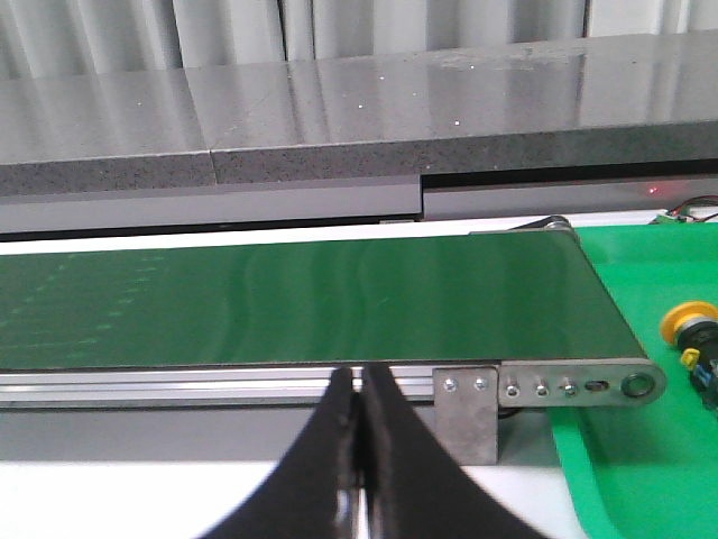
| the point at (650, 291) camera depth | 44 cm. |
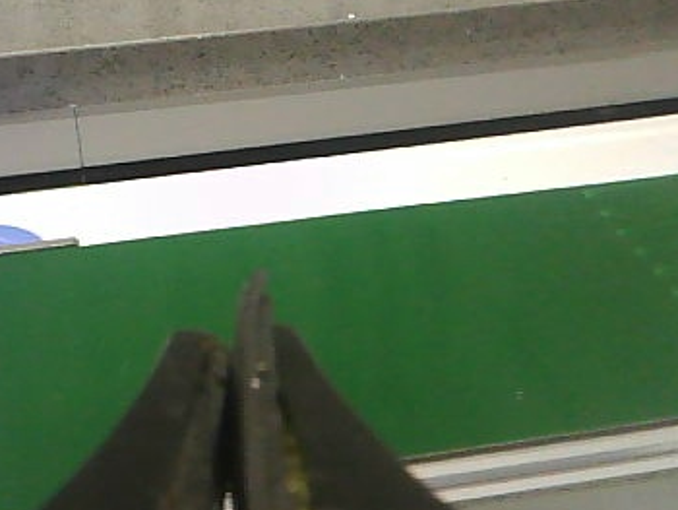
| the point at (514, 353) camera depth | 37 cm. |
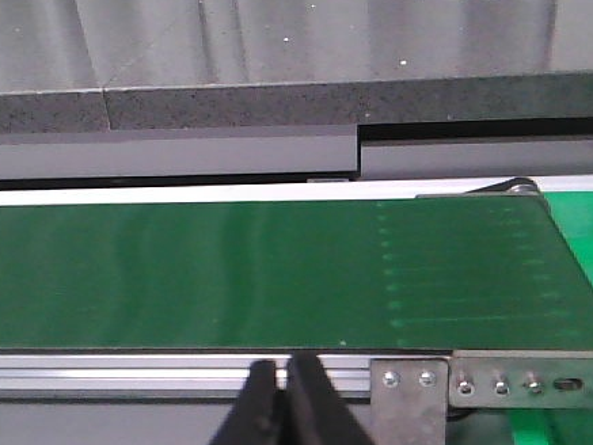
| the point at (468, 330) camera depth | 29 cm. |
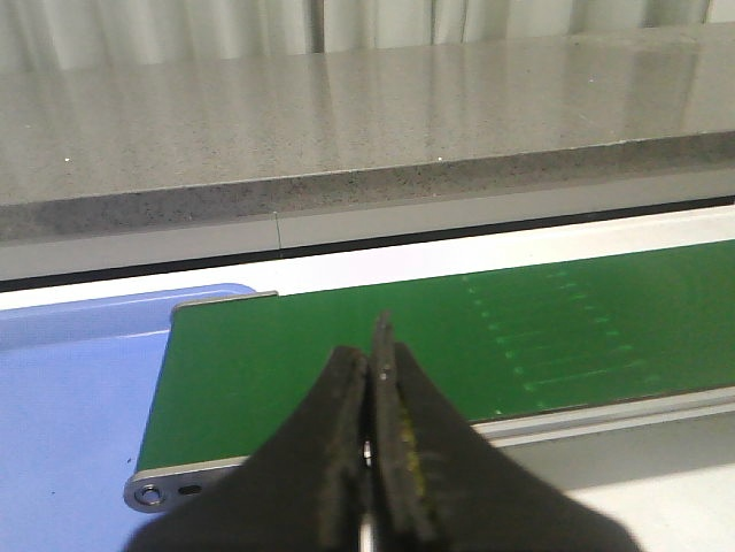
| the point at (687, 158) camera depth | 62 cm. |
